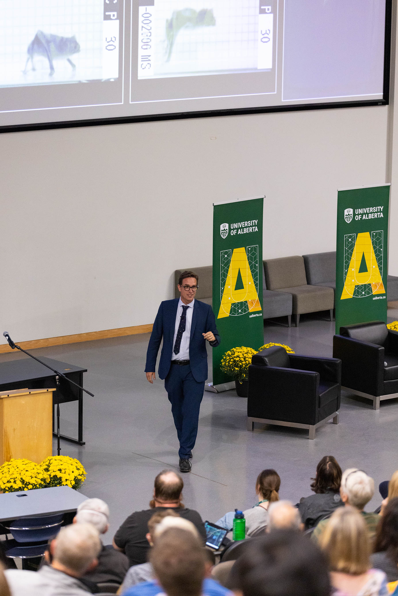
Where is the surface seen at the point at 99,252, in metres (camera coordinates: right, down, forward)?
(-1.39, -0.64, 20.79)

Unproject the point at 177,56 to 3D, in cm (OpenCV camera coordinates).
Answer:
(-30, -339, 2077)

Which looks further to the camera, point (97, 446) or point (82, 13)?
point (82, 13)

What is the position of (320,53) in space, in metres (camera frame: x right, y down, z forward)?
(1.91, -3.84, 23.30)

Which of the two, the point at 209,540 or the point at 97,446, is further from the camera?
the point at 97,446

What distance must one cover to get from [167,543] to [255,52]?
18082 millimetres

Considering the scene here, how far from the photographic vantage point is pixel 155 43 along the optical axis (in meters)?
20.4

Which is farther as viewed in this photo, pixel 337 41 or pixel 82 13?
pixel 337 41

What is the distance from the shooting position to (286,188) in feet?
77.9

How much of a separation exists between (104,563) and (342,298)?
40.9ft

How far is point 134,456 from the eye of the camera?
13.2 m

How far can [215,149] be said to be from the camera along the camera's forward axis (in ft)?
72.8

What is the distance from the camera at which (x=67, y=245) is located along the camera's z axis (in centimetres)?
2027

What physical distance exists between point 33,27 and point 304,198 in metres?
6.78

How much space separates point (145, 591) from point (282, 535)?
1.11 metres

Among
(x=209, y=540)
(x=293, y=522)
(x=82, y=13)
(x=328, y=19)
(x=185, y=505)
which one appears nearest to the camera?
(x=293, y=522)

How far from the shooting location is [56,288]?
20.3 meters

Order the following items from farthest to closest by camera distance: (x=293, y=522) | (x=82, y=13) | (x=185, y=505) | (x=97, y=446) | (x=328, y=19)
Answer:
(x=328, y=19)
(x=82, y=13)
(x=97, y=446)
(x=185, y=505)
(x=293, y=522)

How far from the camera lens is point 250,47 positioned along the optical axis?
71.6 ft

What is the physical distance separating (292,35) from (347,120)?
2.33 m

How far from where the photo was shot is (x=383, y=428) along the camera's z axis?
14567mm

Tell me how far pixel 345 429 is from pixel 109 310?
24.2 ft

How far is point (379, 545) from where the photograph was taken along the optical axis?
6333mm
